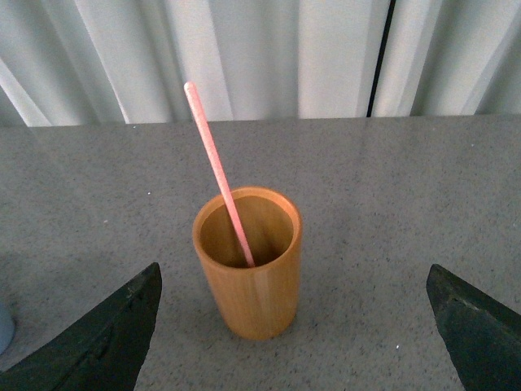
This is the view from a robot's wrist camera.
Advance the TCP 7cm along its approach direction: would it remain short of the pink chopstick? Write 1 for yes and 0 for no. -> 1
Advance the TCP 34cm along its approach direction: would it remain short of the blue cup? Write 1 for yes and 0 for no. -> 0
In which direction and by how much should the end effector translate sideways to align with the pink chopstick? -> 5.8cm left
how do i move the hand so it points straight at the blue cup, left/right and up/down -> 26.5cm left, then 19.8cm down
Robot, how far up or down in your own frame do you need to shift to line up with the pink chopstick? -> 2.1cm up
